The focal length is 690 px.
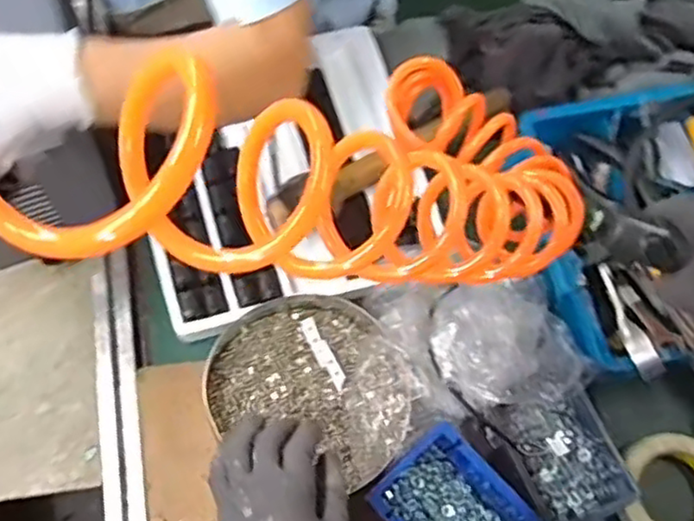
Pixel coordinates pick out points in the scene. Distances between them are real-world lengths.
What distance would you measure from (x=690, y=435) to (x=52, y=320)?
68.2 centimetres

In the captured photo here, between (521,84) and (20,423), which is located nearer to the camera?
(20,423)

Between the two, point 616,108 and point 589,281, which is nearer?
point 589,281

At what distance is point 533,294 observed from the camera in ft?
2.274

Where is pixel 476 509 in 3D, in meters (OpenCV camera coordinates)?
(0.121, 0.234, 0.633)

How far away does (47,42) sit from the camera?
0.479 metres

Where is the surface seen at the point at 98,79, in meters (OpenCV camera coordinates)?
(-0.183, -0.131, 0.508)

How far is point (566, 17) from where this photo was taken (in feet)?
2.726

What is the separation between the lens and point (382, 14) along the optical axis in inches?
37.60

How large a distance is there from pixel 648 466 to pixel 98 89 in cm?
61.9

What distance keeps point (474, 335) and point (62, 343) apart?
441 millimetres

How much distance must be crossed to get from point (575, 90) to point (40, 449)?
704 millimetres

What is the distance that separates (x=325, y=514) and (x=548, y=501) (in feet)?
0.927

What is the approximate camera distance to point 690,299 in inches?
20.88

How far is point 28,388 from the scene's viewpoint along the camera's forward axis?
0.667 metres

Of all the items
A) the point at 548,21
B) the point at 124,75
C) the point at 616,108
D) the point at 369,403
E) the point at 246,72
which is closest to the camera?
the point at 124,75

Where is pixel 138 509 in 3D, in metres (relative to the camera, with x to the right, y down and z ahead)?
(-0.207, 0.247, 0.642)

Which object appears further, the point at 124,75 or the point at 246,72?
the point at 246,72

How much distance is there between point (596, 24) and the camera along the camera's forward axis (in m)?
0.825

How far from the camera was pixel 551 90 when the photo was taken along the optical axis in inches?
31.80

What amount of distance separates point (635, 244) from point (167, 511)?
0.461m

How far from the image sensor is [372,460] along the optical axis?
24.55 inches

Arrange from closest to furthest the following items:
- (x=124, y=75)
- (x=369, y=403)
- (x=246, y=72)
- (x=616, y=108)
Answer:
(x=124, y=75), (x=246, y=72), (x=369, y=403), (x=616, y=108)
